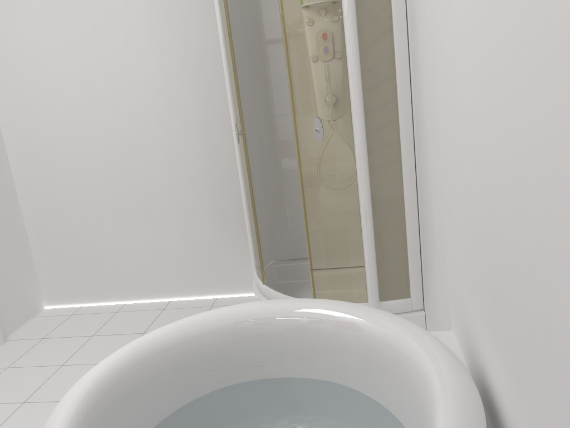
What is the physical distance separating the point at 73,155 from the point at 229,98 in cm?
126

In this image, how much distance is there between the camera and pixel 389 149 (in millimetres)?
2124

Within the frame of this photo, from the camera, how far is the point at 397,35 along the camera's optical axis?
2013 mm

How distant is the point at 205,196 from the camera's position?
10.6 ft

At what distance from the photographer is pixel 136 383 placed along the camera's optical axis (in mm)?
1333

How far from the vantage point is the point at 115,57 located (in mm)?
3069

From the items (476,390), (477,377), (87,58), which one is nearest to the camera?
(476,390)

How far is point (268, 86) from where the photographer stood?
297cm

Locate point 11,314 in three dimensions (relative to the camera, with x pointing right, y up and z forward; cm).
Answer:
(-179, -66, 323)

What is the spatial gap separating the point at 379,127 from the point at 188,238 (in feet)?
5.53

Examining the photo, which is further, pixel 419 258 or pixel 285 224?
pixel 285 224

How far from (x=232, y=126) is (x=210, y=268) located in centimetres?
108

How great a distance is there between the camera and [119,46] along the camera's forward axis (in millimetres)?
3049

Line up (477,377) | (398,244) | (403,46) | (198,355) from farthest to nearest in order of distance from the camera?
1. (398,244)
2. (403,46)
3. (198,355)
4. (477,377)

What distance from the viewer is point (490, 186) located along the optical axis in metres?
0.98

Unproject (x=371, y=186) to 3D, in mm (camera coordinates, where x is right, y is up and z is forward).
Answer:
(379, 118, 2163)

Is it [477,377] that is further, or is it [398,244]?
[398,244]

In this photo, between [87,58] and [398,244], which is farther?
[87,58]

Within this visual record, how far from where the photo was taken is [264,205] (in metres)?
3.15

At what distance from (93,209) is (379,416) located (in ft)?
8.58

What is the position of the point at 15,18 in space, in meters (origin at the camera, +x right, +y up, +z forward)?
(-1.68, 1.22, 3.09)

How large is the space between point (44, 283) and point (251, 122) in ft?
6.30

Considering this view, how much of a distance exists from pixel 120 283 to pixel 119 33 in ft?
5.43
